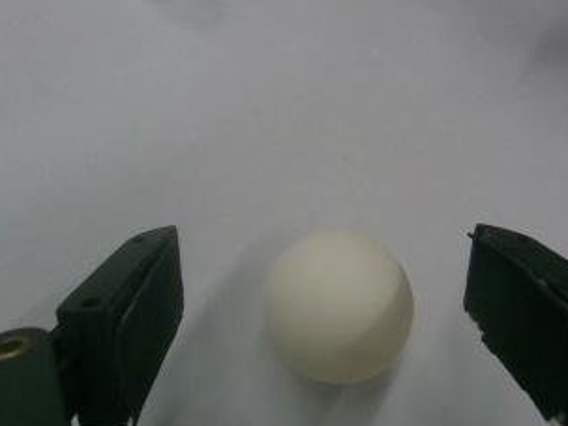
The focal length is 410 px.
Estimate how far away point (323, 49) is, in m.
0.224
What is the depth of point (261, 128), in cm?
17.6
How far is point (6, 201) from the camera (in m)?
0.133
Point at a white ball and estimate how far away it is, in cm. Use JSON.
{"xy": [338, 293], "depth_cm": 9.3}
